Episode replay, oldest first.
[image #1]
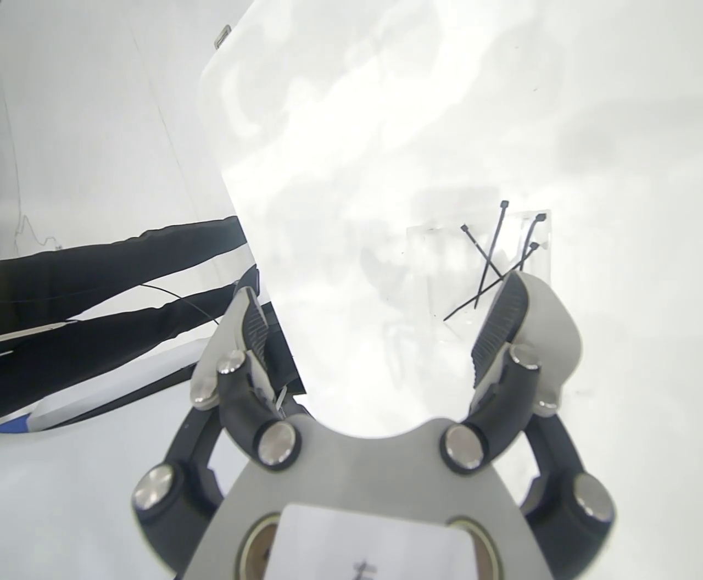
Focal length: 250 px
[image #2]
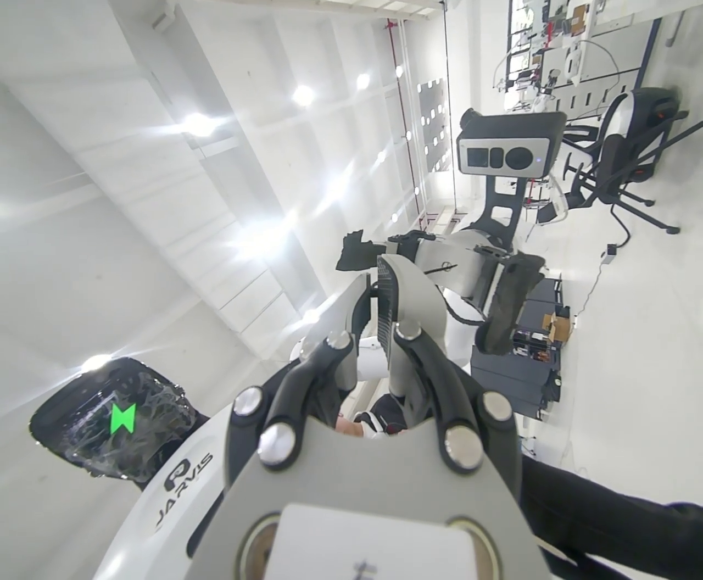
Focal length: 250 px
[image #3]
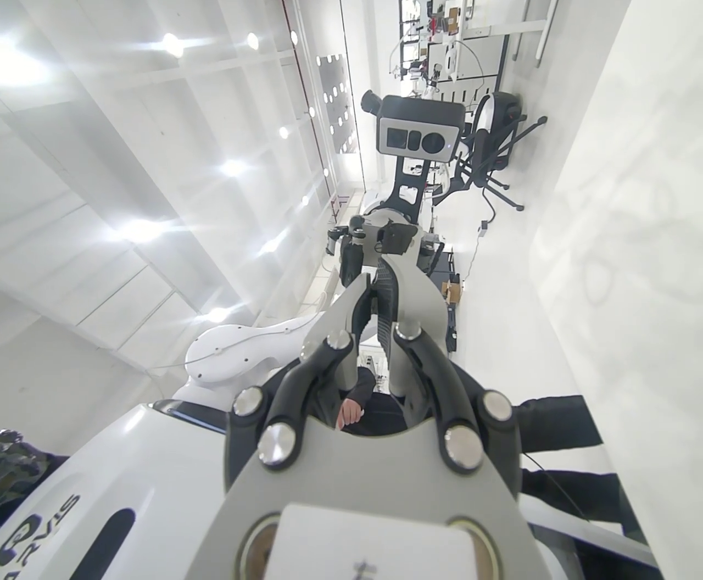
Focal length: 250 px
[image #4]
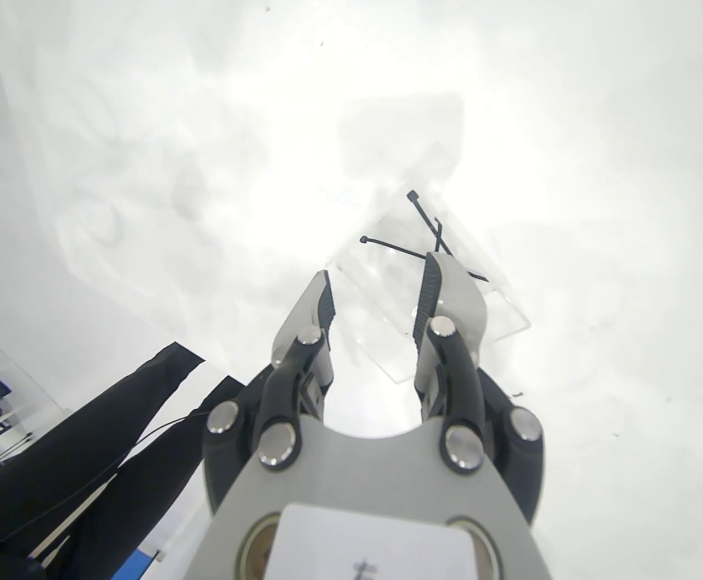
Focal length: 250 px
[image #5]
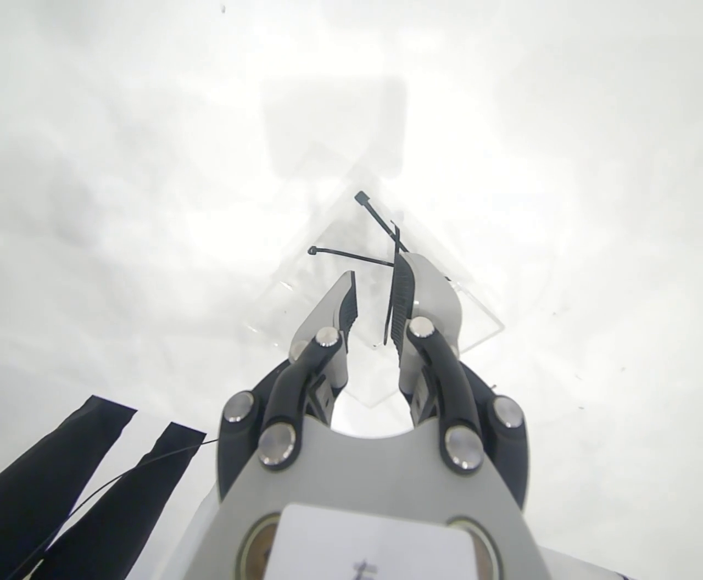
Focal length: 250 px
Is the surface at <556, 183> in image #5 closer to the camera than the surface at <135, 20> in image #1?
yep
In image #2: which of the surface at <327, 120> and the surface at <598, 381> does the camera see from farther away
the surface at <327, 120>
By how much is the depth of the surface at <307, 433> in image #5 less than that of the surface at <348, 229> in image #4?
11cm
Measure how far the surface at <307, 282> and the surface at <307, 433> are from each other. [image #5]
10cm
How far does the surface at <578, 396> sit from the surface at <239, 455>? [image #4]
22cm
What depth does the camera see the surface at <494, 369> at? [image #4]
19cm
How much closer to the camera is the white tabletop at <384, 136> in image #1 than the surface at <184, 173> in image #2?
263cm
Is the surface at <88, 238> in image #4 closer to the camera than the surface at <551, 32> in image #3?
yep
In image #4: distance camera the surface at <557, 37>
11cm
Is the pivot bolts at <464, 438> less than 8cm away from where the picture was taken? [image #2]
yep
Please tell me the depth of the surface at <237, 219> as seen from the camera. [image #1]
111cm
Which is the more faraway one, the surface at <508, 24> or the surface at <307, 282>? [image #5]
the surface at <307, 282>
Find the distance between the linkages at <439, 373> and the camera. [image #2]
7cm
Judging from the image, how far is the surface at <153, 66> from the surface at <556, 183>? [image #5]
20cm
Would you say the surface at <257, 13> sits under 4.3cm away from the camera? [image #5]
nope
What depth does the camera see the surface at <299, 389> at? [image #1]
72cm
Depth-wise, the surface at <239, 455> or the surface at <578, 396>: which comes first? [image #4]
the surface at <239, 455>
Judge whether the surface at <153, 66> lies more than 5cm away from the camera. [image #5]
yep
